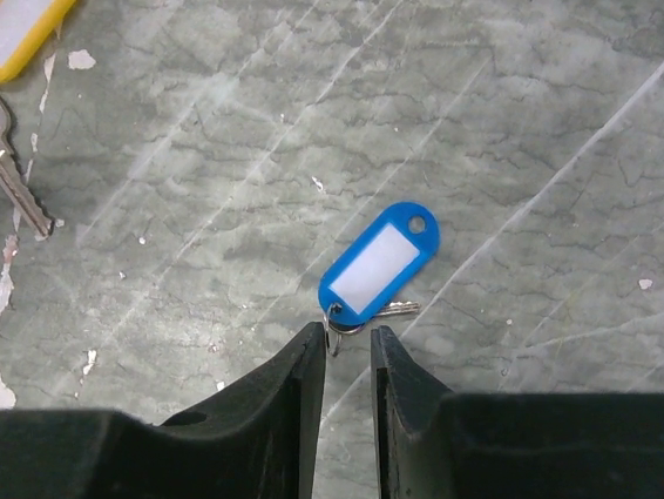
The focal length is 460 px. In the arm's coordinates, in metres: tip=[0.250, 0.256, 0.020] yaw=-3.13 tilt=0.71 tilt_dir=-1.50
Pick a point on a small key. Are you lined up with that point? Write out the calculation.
Small key: at (398, 309)
Going straight down, the gripper lands at: (357, 322)
Gap right in the picture ≈ 0.013 m
Gap up in the picture ≈ 0.004 m
Picture right, in the arm's axes = (cos(yaw), sin(yaw)) = (cos(-3.13), sin(-3.13)) = (-1.000, -0.012)
Picture up, in the arm's axes = (-sin(yaw), cos(yaw)) = (0.012, -1.000)
Move = gap right × picture right + gap up × picture up = 0.013 × (-1.000, -0.012) + 0.004 × (0.012, -1.000) = (-0.013, -0.004) m
Goal = tip + move = (0.250, 0.256) + (-0.013, -0.004) = (0.237, 0.252) m
Length of the move = √((-0.013)² + (-0.004)²) = 0.014 m
Lined up (within 0.02 m)? 0.014 < 0.02, so yes
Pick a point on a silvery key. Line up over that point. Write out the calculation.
Silvery key: at (11, 164)
Going straight down, the gripper lands at: (357, 322)
Gap right in the picture ≈ -0.116 m
Gap up in the picture ≈ 0.052 m
Picture right, in the arm's axes = (cos(yaw), sin(yaw)) = (cos(-3.13), sin(-3.13)) = (-1.000, -0.012)
Picture up, in the arm's axes = (-sin(yaw), cos(yaw)) = (0.012, -1.000)
Move = gap right × picture right + gap up × picture up = -0.116 × (-1.000, -0.012) + 0.052 × (0.012, -1.000) = (0.117, -0.051) m
Goal = tip + move = (0.250, 0.256) + (0.117, -0.051) = (0.367, 0.205) m
Length of the move = √(0.117² + (-0.051)²) = 0.128 m
Lined up before moving (within 0.02 m)? 0.128 ≥ 0.02, so no
